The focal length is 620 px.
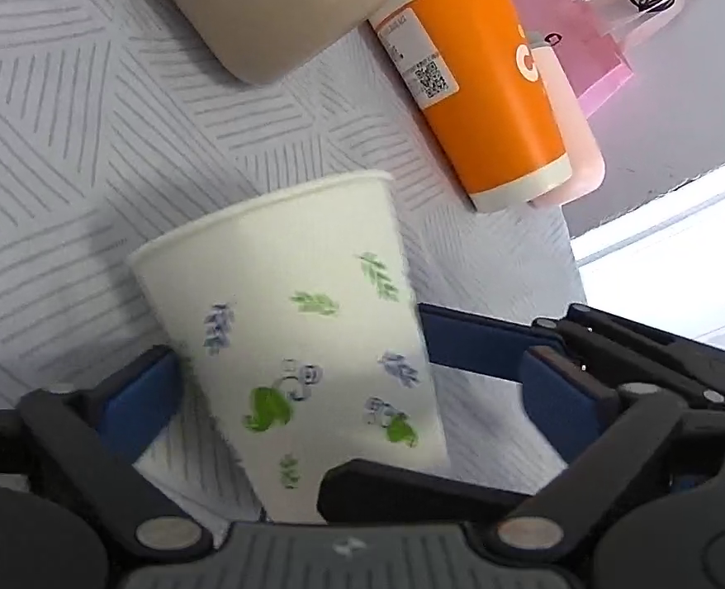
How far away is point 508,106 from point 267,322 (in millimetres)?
212

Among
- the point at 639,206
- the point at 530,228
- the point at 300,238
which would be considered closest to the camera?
the point at 300,238

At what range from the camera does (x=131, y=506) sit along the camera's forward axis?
0.223 ft

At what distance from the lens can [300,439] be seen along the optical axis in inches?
5.53

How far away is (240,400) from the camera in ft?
0.461

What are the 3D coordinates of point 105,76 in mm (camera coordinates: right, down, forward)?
(-82, -67, 175)

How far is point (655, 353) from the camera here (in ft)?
0.626

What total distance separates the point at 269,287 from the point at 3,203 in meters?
0.076

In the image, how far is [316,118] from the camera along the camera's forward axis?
0.834ft

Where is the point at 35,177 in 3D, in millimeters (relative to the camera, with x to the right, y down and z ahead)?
(-88, -29, 148)

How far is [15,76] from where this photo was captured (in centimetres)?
14.9

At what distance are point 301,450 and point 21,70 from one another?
131 millimetres

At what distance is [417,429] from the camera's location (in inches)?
5.84

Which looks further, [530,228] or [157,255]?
[530,228]

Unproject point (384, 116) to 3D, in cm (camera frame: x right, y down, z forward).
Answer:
(1.1, -8.8, 29.9)

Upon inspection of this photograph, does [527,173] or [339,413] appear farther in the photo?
[527,173]

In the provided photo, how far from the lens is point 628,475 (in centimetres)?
7.3

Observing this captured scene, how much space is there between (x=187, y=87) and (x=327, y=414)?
12.9 cm

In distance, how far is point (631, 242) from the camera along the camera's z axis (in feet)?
3.200

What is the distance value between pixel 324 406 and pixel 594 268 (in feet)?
3.274

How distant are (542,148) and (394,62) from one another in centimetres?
9.2

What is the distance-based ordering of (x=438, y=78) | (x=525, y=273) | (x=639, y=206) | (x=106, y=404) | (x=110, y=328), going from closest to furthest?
(x=106, y=404) < (x=110, y=328) < (x=438, y=78) < (x=525, y=273) < (x=639, y=206)

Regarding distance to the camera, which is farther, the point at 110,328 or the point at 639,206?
the point at 639,206
